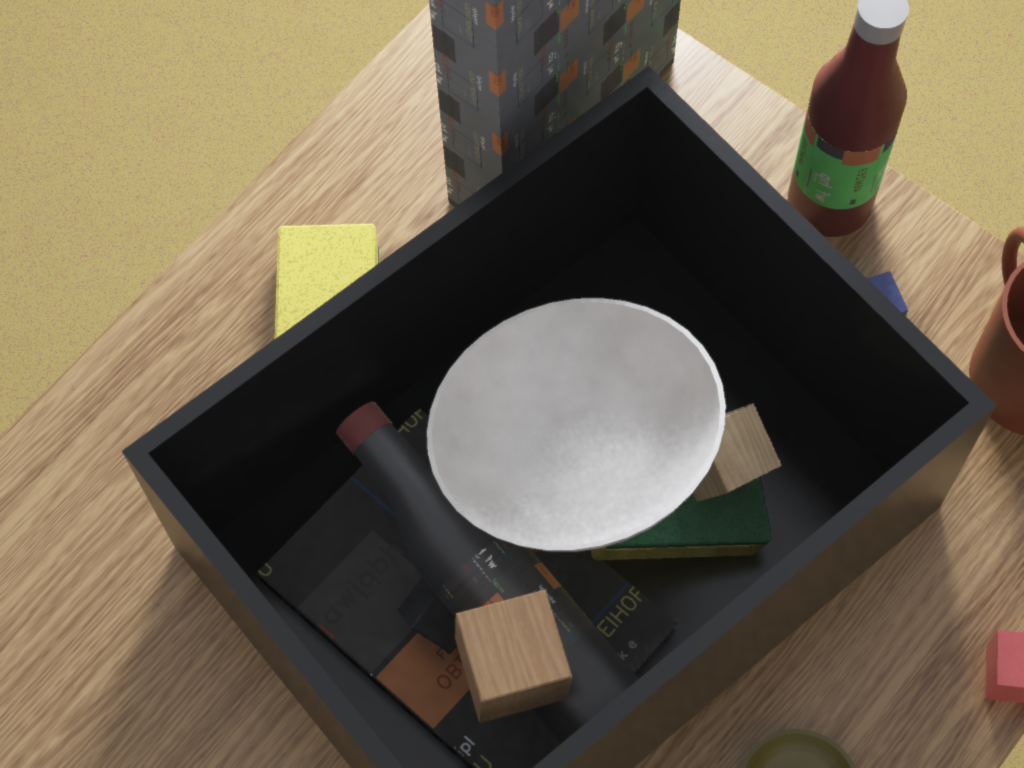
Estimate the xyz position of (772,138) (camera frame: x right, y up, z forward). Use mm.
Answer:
(186, 175, 1353)

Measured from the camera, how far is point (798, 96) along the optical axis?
2.328 metres

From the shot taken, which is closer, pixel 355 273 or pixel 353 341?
pixel 353 341

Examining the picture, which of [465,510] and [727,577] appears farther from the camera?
[727,577]

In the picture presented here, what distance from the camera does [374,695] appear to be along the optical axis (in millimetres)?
1191

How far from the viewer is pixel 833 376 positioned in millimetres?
1218

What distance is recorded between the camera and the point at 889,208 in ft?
4.358

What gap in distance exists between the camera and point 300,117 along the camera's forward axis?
232.8 cm

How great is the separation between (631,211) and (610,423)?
0.703 ft

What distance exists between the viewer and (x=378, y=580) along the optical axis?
3.949 feet

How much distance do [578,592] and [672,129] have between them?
296 mm

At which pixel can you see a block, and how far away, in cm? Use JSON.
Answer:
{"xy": [512, 656], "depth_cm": 103.0}

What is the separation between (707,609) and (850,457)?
0.469 ft

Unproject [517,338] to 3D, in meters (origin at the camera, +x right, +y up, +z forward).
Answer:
(0.003, 0.028, 1.165)

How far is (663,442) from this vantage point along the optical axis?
1137mm

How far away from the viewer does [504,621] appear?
1.038 metres

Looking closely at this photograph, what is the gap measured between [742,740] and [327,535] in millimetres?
292

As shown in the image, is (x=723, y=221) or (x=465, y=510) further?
(x=723, y=221)
